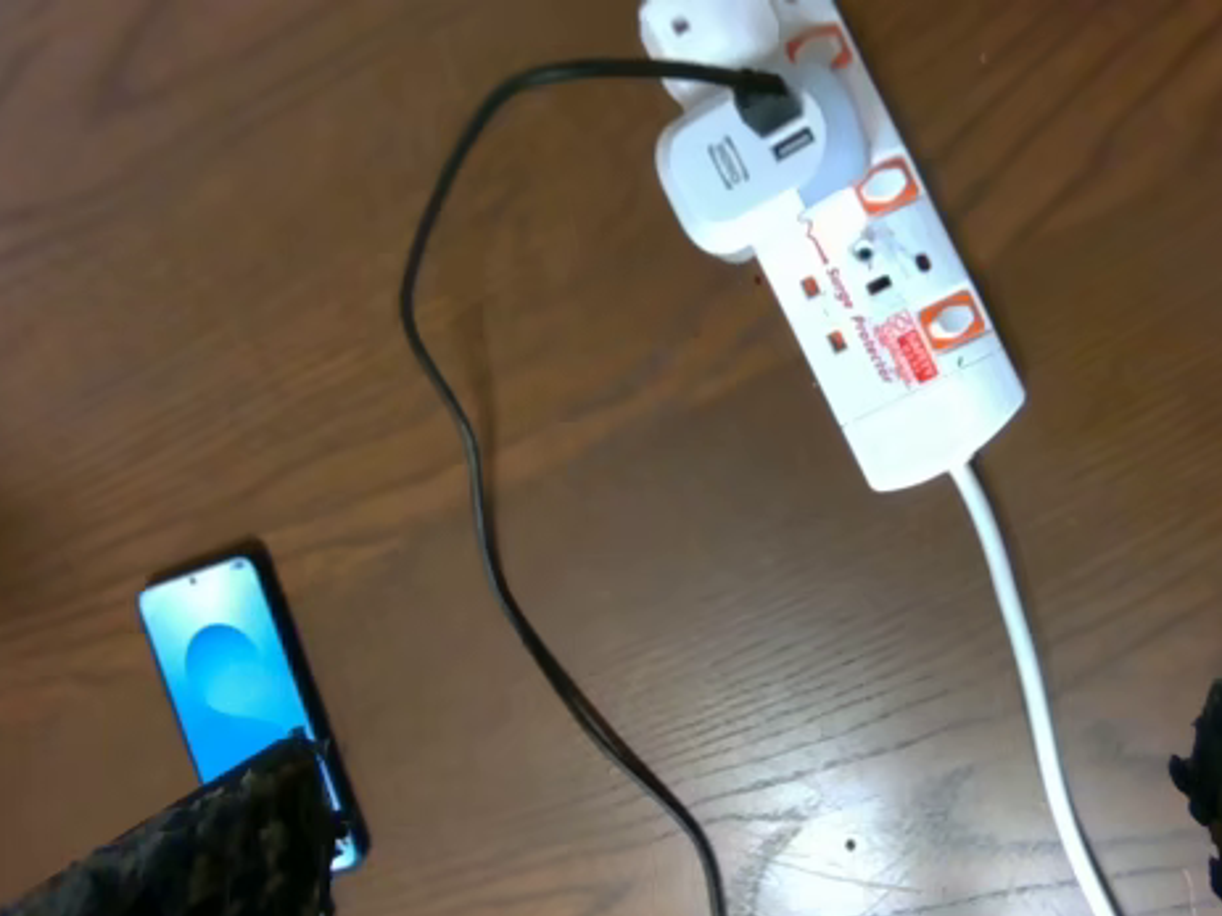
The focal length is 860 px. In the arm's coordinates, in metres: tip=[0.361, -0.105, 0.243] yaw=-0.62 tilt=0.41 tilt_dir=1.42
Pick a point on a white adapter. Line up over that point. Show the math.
White adapter: pixel (798, 194)
Spot straight below the gripper: (853, 523)
Error right in the image ≈ -0.016 m
Error up in the image ≈ 0.114 m
Image right, in the arm's axes = (cos(yaw), sin(yaw)) = (cos(-0.62), sin(-0.62)) = (0.814, -0.581)
Image up, in the arm's axes = (-sin(yaw), cos(yaw)) = (0.581, 0.814)
Move = error right × image right + error up × image up = -0.016 × (0.814, -0.581) + 0.114 × (0.581, 0.814) = (0.053, 0.102) m
Goal = tip + move = (0.361, -0.105) + (0.053, 0.102) = (0.414, -0.003) m
Length of the move = √(0.053² + 0.102²) = 0.115 m
Lined up before moving (within 0.02 m)? 0.115 ≥ 0.02, so no
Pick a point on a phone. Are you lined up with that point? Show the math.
Phone: pixel (212, 605)
Spot straight below the gripper: (853, 523)
Error right in the image ≈ -0.296 m
Error up in the image ≈ -0.048 m
Image right, in the arm's axes = (cos(yaw), sin(yaw)) = (cos(-0.62), sin(-0.62)) = (0.814, -0.581)
Image up, in the arm's axes = (-sin(yaw), cos(yaw)) = (0.581, 0.814)
Move = error right × image right + error up × image up = -0.296 × (0.814, -0.581) + (-0.048) × (0.581, 0.814) = (-0.269, 0.133) m
Goal = tip + move = (0.361, -0.105) + (-0.269, 0.133) = (0.092, 0.028) m
Length of the move = √((-0.269)² + 0.133²) = 0.300 m
Lined up (within 0.02 m)? 0.300 ≥ 0.02, so no
